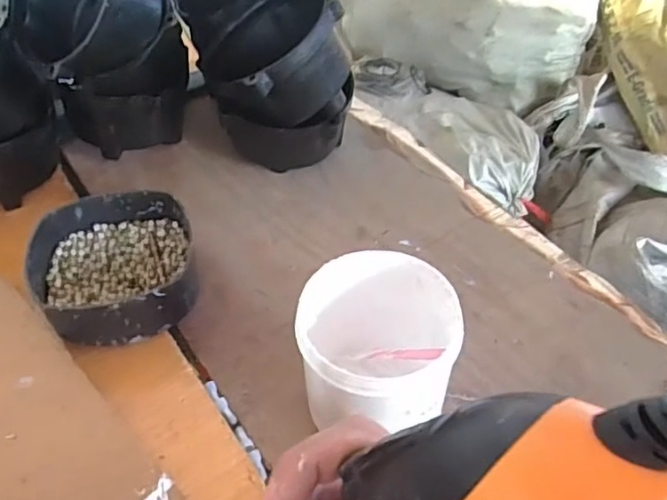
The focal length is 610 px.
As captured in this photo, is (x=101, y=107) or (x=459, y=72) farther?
(x=459, y=72)

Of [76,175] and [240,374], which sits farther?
[76,175]

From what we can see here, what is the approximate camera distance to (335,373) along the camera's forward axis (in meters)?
0.33

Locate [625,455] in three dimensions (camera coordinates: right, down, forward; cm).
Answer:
(6.0, 4.2, 12.4)

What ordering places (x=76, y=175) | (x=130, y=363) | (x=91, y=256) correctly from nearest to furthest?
(x=130, y=363) < (x=91, y=256) < (x=76, y=175)

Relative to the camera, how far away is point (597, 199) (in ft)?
4.40

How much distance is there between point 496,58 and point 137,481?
1357 millimetres

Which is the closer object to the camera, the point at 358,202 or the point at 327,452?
the point at 327,452

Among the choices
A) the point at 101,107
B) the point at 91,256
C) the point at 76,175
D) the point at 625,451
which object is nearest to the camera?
the point at 625,451

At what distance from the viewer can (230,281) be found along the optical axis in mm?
516

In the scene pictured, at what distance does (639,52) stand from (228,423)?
137.4 cm

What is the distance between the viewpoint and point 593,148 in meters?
1.49

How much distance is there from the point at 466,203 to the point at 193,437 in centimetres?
31.7

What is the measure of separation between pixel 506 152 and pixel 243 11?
88.2cm

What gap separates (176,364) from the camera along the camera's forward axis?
448 mm

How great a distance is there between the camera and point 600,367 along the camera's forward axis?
0.45 metres

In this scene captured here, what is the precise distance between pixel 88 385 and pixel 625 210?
4.133 ft

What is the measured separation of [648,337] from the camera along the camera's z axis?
457mm

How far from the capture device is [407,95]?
1.50 m

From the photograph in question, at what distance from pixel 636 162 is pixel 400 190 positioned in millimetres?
945

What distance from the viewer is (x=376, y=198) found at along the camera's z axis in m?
0.57

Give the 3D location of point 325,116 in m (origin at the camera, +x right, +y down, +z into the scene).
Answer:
(-0.007, -0.117, 0.540)

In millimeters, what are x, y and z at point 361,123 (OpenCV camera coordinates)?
(29, -135, 655)
